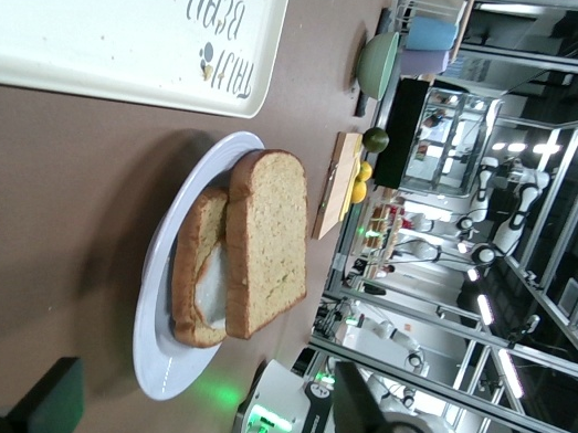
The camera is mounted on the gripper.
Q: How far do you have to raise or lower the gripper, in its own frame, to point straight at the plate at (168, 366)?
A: 6.3 centimeters down
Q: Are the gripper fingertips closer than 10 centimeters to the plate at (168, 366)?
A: No
